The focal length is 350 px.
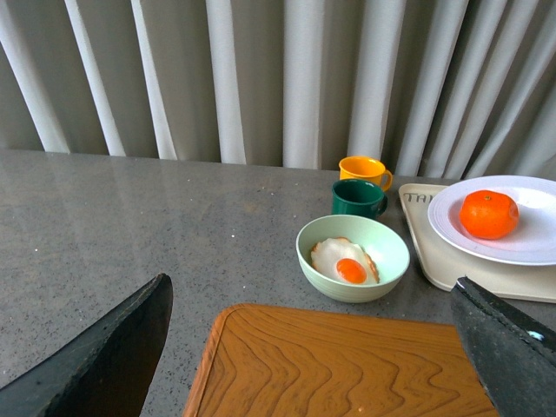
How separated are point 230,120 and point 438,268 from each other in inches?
17.31

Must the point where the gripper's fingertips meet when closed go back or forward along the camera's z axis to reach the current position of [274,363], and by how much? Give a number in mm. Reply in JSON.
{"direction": "forward", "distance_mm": 221}

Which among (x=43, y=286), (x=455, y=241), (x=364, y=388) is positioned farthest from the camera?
(x=455, y=241)

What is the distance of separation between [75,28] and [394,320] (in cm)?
67.0

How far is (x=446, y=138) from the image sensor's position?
0.641 meters

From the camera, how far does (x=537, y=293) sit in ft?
1.380

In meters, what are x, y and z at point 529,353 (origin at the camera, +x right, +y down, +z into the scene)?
(0.052, 0.029, 0.072)

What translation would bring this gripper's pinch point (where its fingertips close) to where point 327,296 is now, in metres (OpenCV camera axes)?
(0.049, 0.076, 0.307)

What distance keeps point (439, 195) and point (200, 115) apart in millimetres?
473

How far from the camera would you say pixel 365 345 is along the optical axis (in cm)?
34.2

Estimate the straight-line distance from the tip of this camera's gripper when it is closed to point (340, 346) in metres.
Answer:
0.268

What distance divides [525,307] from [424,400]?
7.93 inches

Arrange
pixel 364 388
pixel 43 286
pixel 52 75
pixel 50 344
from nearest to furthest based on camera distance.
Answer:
1. pixel 364 388
2. pixel 50 344
3. pixel 43 286
4. pixel 52 75

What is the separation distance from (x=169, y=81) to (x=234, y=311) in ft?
1.480

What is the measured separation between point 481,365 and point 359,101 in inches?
23.37

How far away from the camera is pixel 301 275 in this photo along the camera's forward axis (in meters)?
0.439

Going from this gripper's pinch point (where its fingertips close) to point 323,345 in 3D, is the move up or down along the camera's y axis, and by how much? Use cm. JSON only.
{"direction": "down", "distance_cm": 10.8}

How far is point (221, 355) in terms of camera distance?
1.081ft

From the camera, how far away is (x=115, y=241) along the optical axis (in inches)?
19.60

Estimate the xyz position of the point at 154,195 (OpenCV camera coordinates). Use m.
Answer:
(-0.217, -0.031, 0.608)

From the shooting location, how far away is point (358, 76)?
1.965ft

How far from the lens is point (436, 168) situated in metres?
0.688

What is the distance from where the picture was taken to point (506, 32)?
52.3cm

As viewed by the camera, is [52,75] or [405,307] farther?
[52,75]

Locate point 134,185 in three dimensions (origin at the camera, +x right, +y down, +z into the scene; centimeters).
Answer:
(-26.6, -5.2, 64.2)

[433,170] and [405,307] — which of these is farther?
[433,170]

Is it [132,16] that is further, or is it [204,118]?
[204,118]
